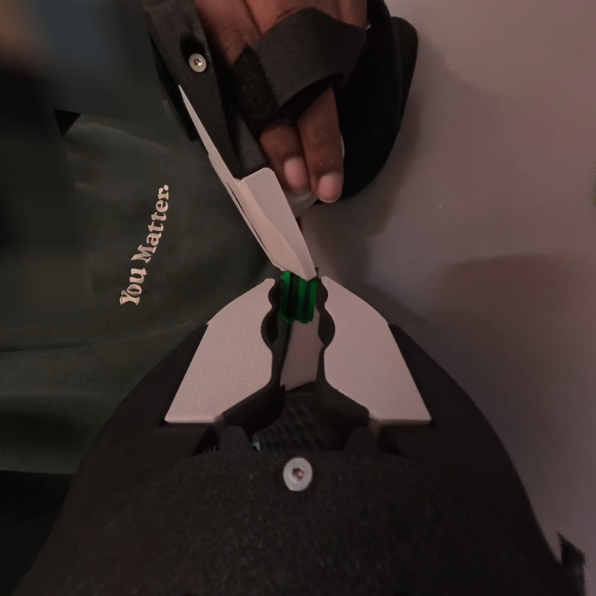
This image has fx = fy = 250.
the surface at x=562, y=255 to the surface at x=526, y=443 straight line	8 centimetres
the surface at x=562, y=255 range from camera	10 centimetres
the surface at x=472, y=243 camera distance	13 centimetres
the surface at x=426, y=46 distance to camera	17 centimetres
distance from camera to the surface at x=297, y=158	10 centimetres
